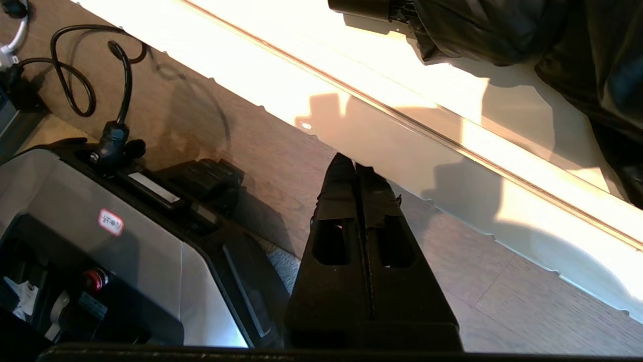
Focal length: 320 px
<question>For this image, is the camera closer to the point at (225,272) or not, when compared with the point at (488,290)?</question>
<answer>Yes.</answer>
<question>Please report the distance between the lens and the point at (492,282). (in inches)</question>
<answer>Approximately 20.6 in.</answer>
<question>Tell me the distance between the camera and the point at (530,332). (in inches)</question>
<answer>Approximately 20.5 in.</answer>
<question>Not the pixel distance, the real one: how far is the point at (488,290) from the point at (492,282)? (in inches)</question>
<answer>Approximately 0.6 in.</answer>
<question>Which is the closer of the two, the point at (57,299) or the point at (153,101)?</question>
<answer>The point at (57,299).</answer>
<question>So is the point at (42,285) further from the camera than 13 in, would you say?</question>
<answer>Yes.</answer>
